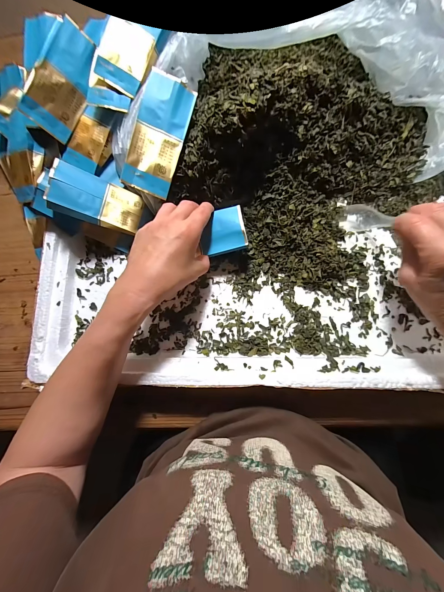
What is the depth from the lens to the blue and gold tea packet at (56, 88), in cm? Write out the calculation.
Opposite edges: (65, 15), (56, 140)
True size across the view ≈ 15.9 cm
Size in the image = √((65 − 56)² + (140 − 15)²) = 125 px
Focal length ≈ 240 px
Depth = focal length × true size ÷ size in the image = 240 × 15.9 ÷ 125 = 30.5 cm
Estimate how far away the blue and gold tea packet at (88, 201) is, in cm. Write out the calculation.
Opposite edges: (48, 180), (140, 222)
True size across the view ≈ 13.5 cm
Size in the image = √((140 − 48)² + (222 − 180)²) = 101 px
Depth = focal length × true size ÷ size in the image = 240 × 13.5 ÷ 101 = 32.1 cm
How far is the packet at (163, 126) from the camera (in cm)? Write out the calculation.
Opposite edges: (175, 77), (141, 191)
True size across the view ≈ 13.9 cm
Size in the image = √((175 − 141)² + (191 − 77)²) = 119 px
Depth = focal length × true size ÷ size in the image = 240 × 13.9 ÷ 119 = 28.0 cm
